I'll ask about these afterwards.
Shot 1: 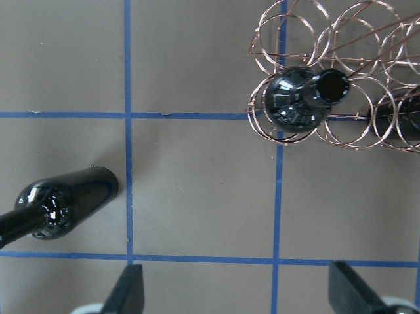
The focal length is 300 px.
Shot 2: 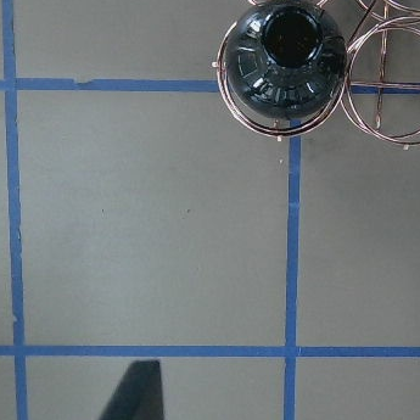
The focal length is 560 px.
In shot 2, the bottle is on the right.
